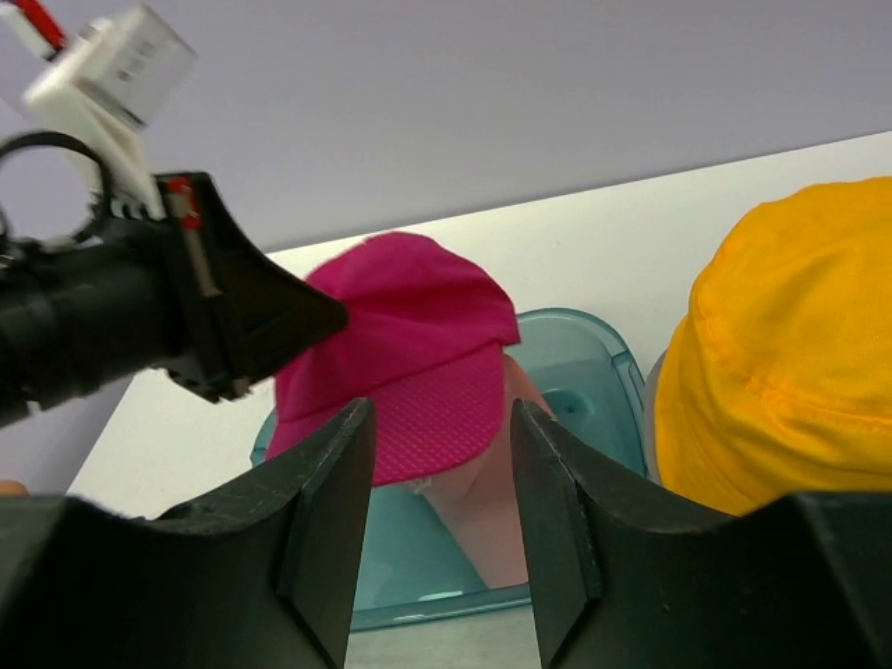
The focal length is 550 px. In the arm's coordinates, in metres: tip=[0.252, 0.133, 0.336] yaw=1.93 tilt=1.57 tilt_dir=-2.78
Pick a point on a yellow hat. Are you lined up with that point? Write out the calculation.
Yellow hat: at (772, 407)
Spot straight below the gripper: (627, 640)
Offset right in the image ≈ 0.105 m
Offset up in the image ≈ 0.045 m
Image right, in the arm's axes = (cos(yaw), sin(yaw)) = (cos(1.93), sin(1.93)) = (-0.352, 0.936)
Image up, in the arm's axes = (-sin(yaw), cos(yaw)) = (-0.936, -0.352)
Move = offset right * image right + offset up * image up = 0.105 * (-0.352, 0.936) + 0.045 * (-0.936, -0.352) = (-0.079, 0.082) m
Goal = tip + move = (0.252, 0.133) + (-0.079, 0.082) = (0.173, 0.215) m
Length of the move = sqrt((-0.079)^2 + 0.082^2) = 0.114 m
Lined up (within 0.02 m)? 0.114 >= 0.02, so no
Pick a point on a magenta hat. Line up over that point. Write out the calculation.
Magenta hat: at (425, 335)
Spot straight below the gripper: (627, 640)
Offset right in the image ≈ -0.057 m
Offset up in the image ≈ 0.129 m
Image right, in the arm's axes = (cos(yaw), sin(yaw)) = (cos(1.93), sin(1.93)) = (-0.352, 0.936)
Image up, in the arm's axes = (-sin(yaw), cos(yaw)) = (-0.936, -0.352)
Move = offset right * image right + offset up * image up = -0.057 * (-0.352, 0.936) + 0.129 * (-0.936, -0.352) = (-0.101, -0.099) m
Goal = tip + move = (0.252, 0.133) + (-0.101, -0.099) = (0.151, 0.034) m
Length of the move = sqrt((-0.101)^2 + (-0.099)^2) = 0.141 m
Lined up before the move (within 0.02 m)? 0.141 >= 0.02, so no
